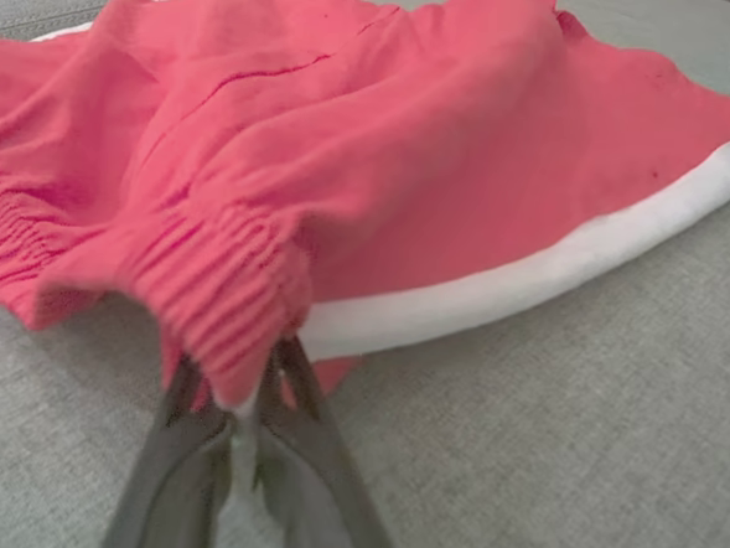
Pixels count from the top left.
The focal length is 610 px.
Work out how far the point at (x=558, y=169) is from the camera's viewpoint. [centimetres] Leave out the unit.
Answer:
21.0
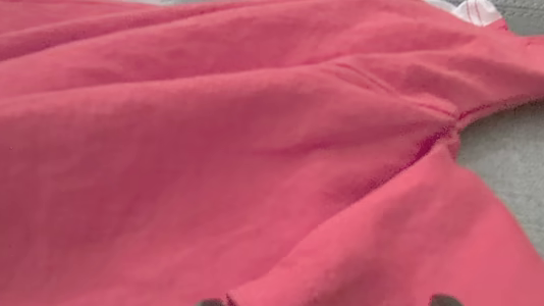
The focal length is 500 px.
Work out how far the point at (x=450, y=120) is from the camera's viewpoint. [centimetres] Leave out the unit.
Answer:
14.9
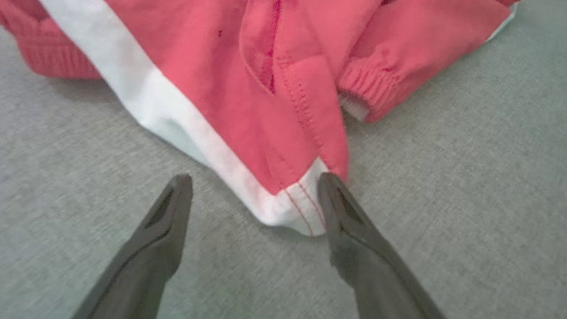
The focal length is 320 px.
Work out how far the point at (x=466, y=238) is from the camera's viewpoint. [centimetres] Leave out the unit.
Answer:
12.5
